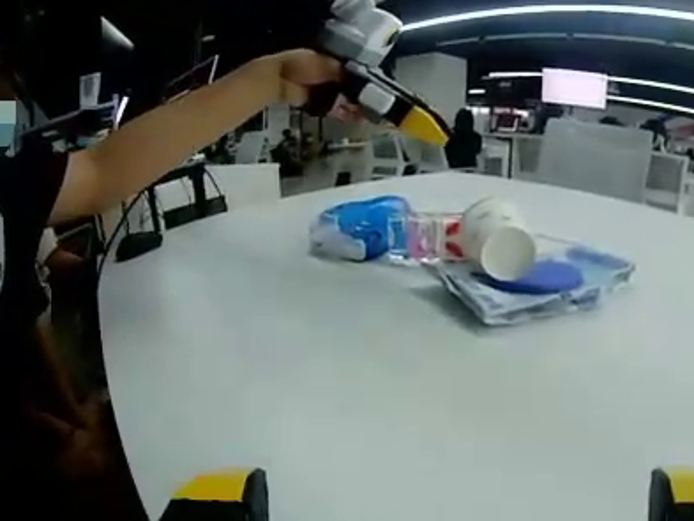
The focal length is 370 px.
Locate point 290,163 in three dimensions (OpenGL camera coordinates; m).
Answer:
(-0.921, 1.498, -5.656)

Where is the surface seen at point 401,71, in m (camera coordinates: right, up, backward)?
(0.676, 2.957, -5.275)

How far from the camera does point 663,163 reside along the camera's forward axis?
1745 mm

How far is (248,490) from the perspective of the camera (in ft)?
0.278

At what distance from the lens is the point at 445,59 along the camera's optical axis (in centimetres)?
518.5

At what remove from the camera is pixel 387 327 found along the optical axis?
0.304 metres

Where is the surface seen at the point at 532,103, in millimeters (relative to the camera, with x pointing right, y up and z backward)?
(1703, 1619, -3132)

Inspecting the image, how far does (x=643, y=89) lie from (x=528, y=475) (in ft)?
19.990

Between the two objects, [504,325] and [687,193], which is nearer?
[504,325]

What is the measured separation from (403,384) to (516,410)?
7.5 centimetres

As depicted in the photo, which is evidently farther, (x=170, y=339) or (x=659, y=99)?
(x=659, y=99)

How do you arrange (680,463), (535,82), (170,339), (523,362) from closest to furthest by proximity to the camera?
(680,463) < (523,362) < (170,339) < (535,82)

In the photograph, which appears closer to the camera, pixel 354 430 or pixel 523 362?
pixel 354 430

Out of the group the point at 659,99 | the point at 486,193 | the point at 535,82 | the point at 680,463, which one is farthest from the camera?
the point at 659,99

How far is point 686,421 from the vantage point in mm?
142

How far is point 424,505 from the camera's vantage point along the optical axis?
0.142 m

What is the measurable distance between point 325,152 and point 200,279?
17.553 feet

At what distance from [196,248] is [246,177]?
1829 millimetres

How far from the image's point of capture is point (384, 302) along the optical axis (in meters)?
0.346

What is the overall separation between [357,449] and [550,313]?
8.16 inches

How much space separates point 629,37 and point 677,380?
18.125 feet

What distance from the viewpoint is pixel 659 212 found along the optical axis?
2.302ft

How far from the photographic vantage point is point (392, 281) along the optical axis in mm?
392
